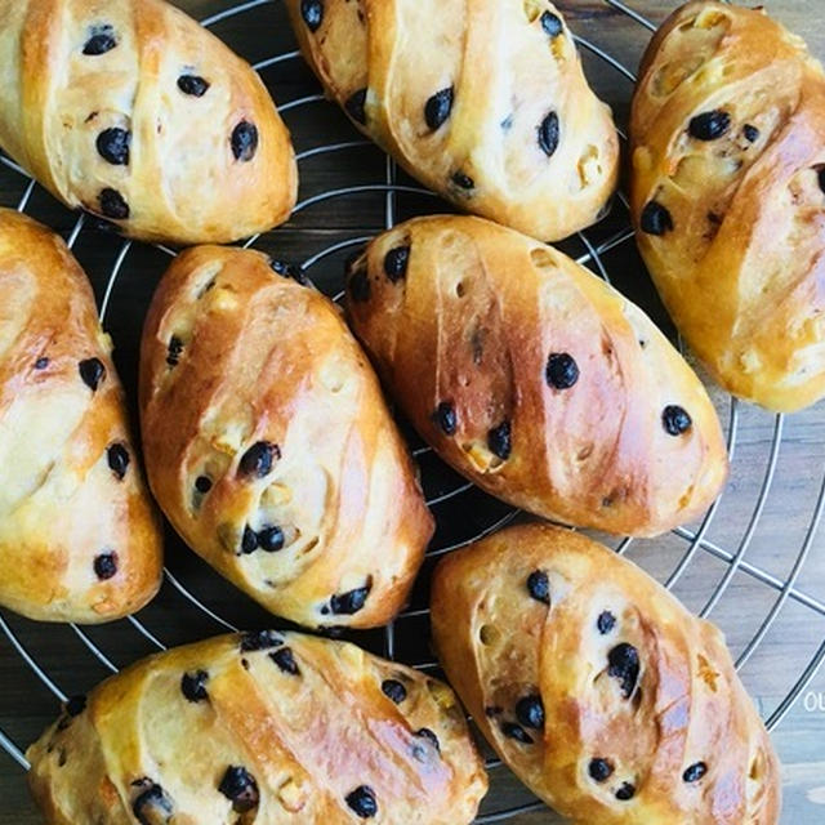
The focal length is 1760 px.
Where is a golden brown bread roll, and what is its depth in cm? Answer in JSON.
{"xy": [259, 743], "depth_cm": 45.6}
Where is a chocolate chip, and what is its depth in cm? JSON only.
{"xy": [624, 667], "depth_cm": 46.9}
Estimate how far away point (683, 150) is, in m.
0.492
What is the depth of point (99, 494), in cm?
47.0
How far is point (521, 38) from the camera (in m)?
0.482
